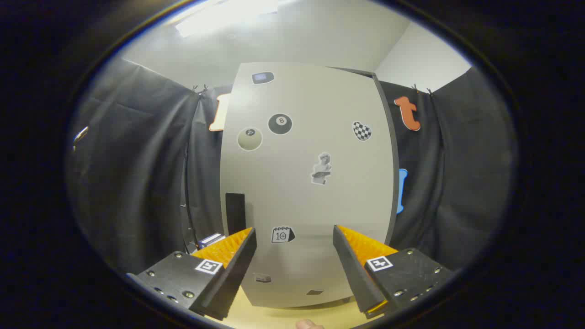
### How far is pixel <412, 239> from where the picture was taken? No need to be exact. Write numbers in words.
sixty-nine centimetres

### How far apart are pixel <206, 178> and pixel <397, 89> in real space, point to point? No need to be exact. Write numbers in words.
one hundred forty-two centimetres

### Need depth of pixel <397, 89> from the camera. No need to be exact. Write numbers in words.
seventy-one centimetres

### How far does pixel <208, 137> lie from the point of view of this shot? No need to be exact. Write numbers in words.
seventy-eight centimetres

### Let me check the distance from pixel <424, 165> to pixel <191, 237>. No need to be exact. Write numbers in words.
one hundred sixty-two centimetres

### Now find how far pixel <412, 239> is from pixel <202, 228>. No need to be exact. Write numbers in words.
one hundred forty-one centimetres

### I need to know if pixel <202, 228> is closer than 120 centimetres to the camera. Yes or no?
yes

